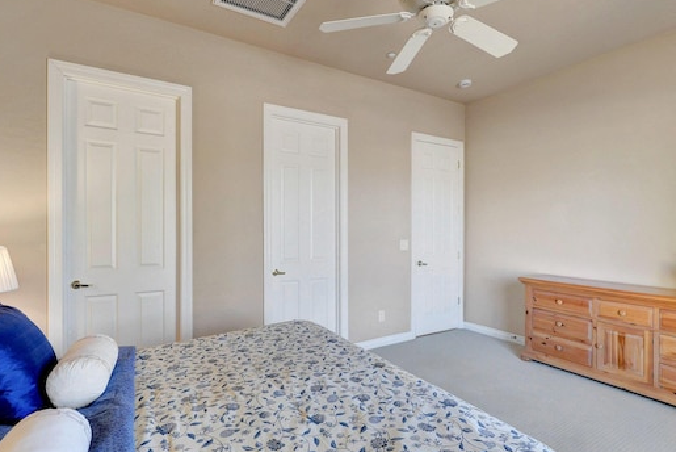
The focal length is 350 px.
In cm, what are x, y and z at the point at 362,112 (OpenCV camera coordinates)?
(27, -121, 364)

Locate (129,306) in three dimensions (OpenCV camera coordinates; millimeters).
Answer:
(-1541, 592, 2576)

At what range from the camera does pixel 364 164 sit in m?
3.66

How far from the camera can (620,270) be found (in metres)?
3.14

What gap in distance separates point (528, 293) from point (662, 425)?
130 centimetres

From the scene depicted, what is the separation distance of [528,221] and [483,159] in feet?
3.11

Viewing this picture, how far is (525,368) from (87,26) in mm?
4463

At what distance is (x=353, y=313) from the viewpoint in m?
3.60

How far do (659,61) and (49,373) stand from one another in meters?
4.51

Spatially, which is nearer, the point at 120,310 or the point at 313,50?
the point at 120,310

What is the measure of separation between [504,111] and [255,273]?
11.1 ft

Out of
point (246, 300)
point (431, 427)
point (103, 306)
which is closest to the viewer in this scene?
point (431, 427)

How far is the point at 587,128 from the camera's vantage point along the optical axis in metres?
3.34

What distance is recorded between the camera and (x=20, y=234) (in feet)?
7.20

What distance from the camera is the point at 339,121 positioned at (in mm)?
3481

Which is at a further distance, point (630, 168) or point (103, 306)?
point (630, 168)

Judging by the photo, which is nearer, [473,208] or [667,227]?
[667,227]

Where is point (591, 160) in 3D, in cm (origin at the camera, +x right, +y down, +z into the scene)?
(245, -63, 331)

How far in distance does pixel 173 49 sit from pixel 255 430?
2734mm

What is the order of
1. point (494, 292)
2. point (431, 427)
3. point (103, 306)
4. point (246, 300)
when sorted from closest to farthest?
point (431, 427)
point (103, 306)
point (246, 300)
point (494, 292)

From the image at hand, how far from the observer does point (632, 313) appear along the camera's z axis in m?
2.70

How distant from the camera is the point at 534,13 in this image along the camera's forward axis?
2506mm

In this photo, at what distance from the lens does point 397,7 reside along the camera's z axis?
7.93 ft
